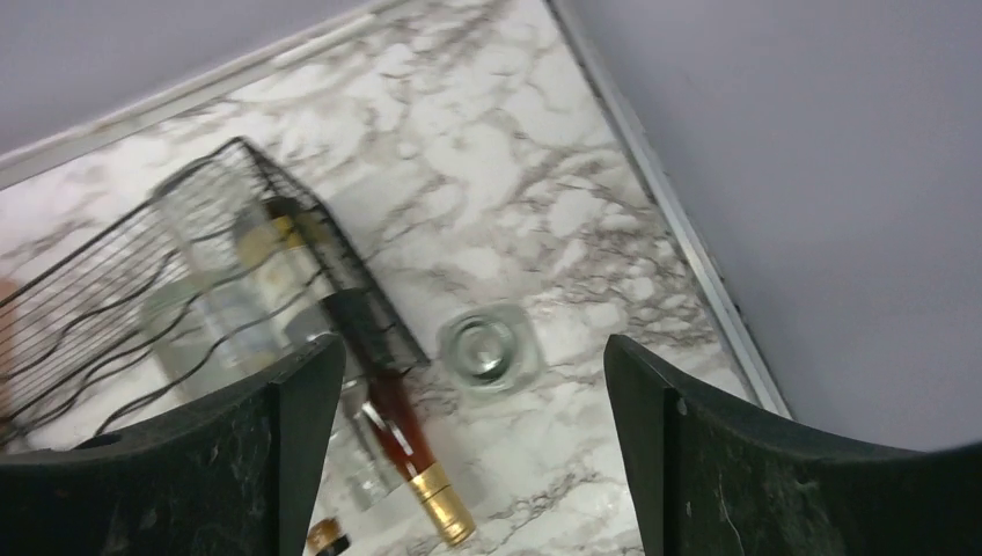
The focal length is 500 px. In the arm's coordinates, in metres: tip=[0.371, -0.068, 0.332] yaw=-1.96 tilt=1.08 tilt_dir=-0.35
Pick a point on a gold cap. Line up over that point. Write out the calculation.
Gold cap: pixel (441, 503)
Spot straight below the gripper: (513, 373)
Error right in the image ≈ -0.056 m
Error up in the image ≈ -0.102 m
Image right, in the arm's axes = (cos(yaw), sin(yaw)) = (cos(-1.96), sin(-1.96)) = (-0.379, -0.925)
Image up, in the arm's axes = (-sin(yaw), cos(yaw)) = (0.925, -0.379)
Move = error right × image right + error up × image up = -0.056 × (-0.379, -0.925) + (-0.102) × (0.925, -0.379) = (-0.073, 0.090) m
Goal = tip + move = (0.371, -0.068) + (-0.073, 0.090) = (0.298, 0.022) m
Distance to move = √((-0.073)² + 0.090²) = 0.116 m
Lined up already (within 0.02 m)? 0.116 ≥ 0.02, so no
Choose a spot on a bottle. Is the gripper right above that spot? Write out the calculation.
Bottle: pixel (397, 429)
Spot straight below the gripper: (513, 373)
Error right in the image ≈ -0.092 m
Error up in the image ≈ -0.044 m
Image right, in the arm's axes = (cos(yaw), sin(yaw)) = (cos(-1.96), sin(-1.96)) = (-0.379, -0.925)
Image up, in the arm's axes = (-sin(yaw), cos(yaw)) = (0.925, -0.379)
Move = error right × image right + error up × image up = -0.092 × (-0.379, -0.925) + (-0.044) × (0.925, -0.379) = (-0.006, 0.102) m
Goal = tip + move = (0.371, -0.068) + (-0.006, 0.102) = (0.365, 0.034) m
Distance to move = √((-0.006)² + 0.102²) = 0.102 m
Lined up (within 0.02 m)? 0.102 ≥ 0.02, so no
